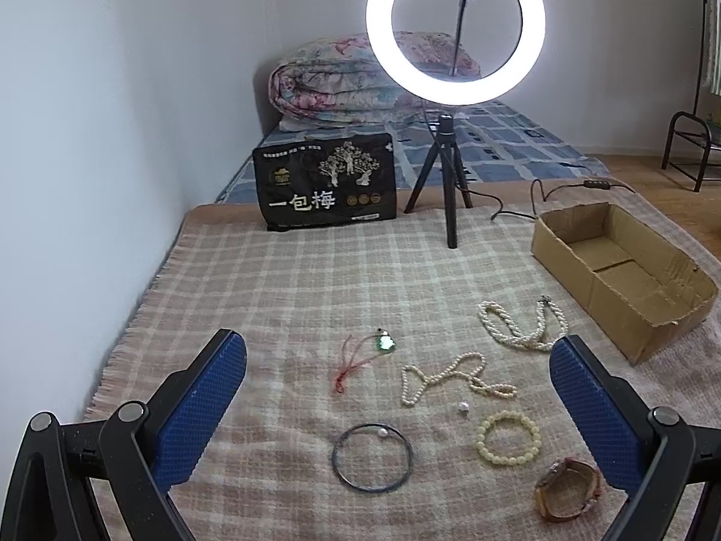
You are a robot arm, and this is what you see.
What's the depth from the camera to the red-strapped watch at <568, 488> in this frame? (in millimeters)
Approximately 233 millimeters.
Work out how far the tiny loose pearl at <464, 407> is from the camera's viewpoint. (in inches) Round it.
Approximately 13 inches.
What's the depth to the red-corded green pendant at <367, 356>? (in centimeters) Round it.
Approximately 38 centimeters.
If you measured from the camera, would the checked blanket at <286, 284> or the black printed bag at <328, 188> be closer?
The checked blanket.
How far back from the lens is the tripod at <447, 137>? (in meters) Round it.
Approximately 0.56 meters.
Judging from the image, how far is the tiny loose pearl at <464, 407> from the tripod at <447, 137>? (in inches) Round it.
Approximately 15 inches.
